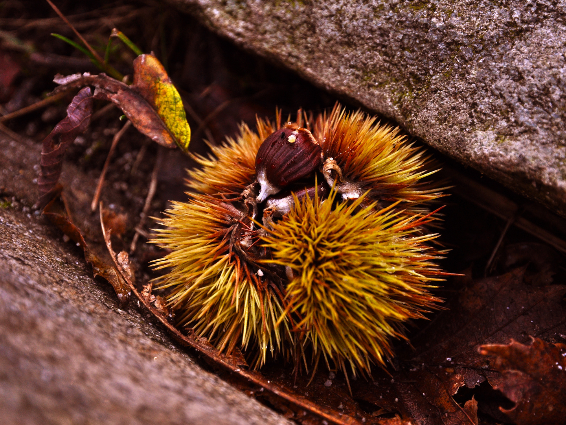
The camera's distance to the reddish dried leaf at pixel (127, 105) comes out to 15 cm.
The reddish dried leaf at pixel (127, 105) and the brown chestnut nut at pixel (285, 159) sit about 5 cm from each other.
